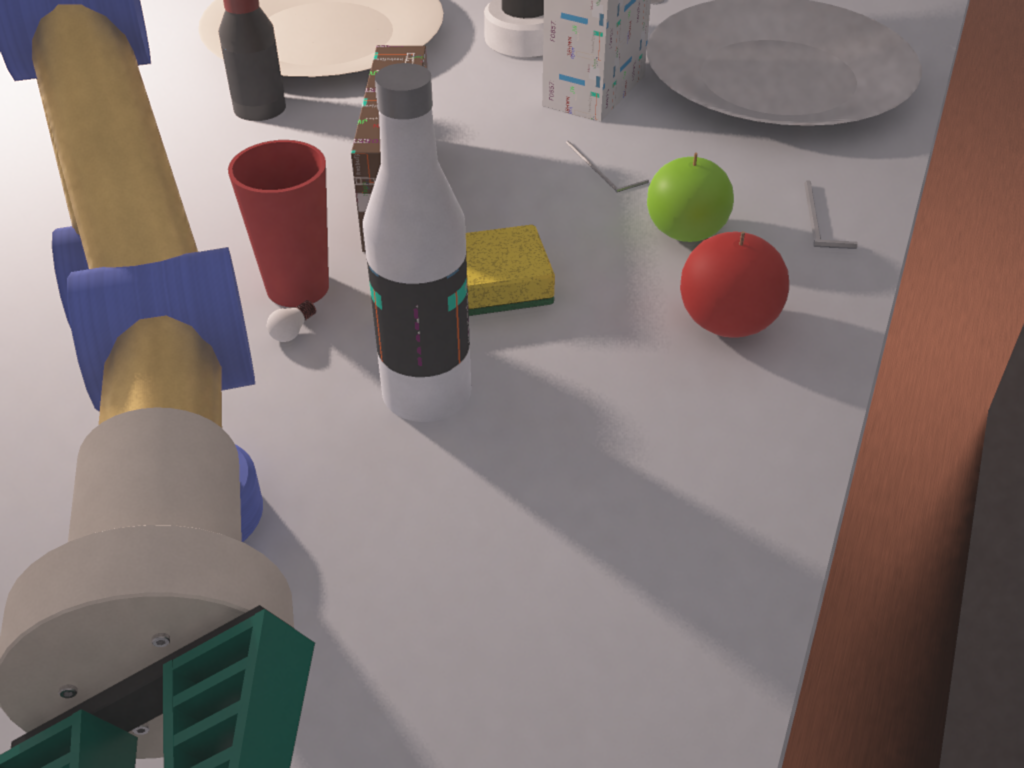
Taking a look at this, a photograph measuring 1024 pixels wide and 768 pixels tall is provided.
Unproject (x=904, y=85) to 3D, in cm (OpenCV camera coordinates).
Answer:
(35.4, -26.9, 101.2)

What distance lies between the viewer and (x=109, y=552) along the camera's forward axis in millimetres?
309

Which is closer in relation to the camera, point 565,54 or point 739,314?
point 739,314

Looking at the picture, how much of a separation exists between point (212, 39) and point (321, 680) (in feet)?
2.37

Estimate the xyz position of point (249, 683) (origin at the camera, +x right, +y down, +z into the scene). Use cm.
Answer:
(-6.8, 7.8, 29.1)

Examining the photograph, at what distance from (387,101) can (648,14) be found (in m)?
0.51

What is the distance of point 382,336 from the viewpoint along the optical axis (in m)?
0.70

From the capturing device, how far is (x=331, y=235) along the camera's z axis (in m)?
0.88

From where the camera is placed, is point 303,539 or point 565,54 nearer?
point 303,539

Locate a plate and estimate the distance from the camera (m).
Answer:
(334, 31), 1.129 m

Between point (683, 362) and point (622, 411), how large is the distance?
0.217ft

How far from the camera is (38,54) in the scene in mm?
484

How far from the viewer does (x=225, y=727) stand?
29.1 centimetres

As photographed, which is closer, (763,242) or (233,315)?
(233,315)

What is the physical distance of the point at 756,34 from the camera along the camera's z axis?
111.7 cm

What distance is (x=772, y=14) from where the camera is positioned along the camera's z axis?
3.698 feet

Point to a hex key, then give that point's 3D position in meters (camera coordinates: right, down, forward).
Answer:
[816,225], at (0.240, -0.125, 0.883)

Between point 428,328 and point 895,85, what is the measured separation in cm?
57.6

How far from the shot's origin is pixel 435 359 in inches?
27.49
